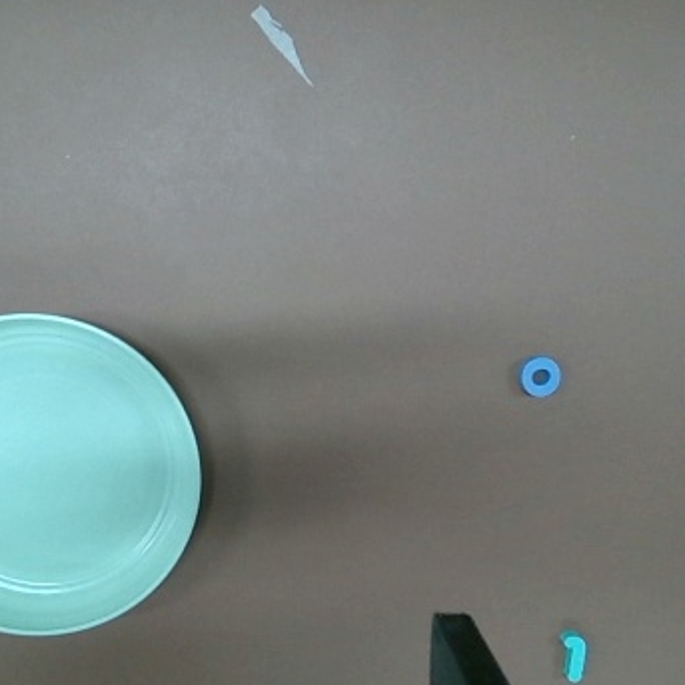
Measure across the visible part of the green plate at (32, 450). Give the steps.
True span: about 19.8 cm
Edges: (31, 314), (31, 634)
Span in the image = 634 - 314 = 320 px
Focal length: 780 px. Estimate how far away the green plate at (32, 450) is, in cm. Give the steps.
Distance = focal length * true span / span in the image = 780 * 19.8 / 320 = 48.3 cm
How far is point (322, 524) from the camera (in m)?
0.496
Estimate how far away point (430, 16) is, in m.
0.454
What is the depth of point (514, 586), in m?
0.505
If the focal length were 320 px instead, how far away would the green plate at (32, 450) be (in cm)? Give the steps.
Distance = focal length * true span / span in the image = 320 * 19.8 / 320 = 19.8 cm
